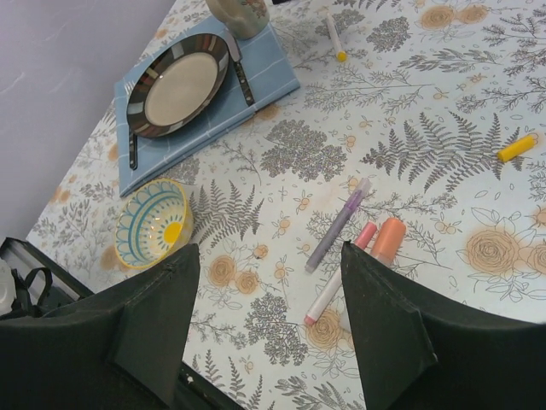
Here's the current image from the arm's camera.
Question: Robot, how far are your fingertips from the purple pen located at x=361, y=190? Reply in plain English.
Answer: About 9.6 inches.

Question: Gripper tips nearest to the pink pen located at x=330, y=289 or the yellow cap located at x=524, y=144? Reply in plain English.
Answer: The nearer one: the pink pen.

